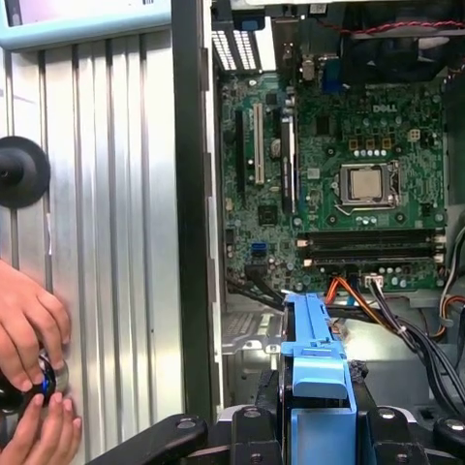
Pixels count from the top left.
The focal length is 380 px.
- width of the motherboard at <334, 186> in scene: 24.4 cm
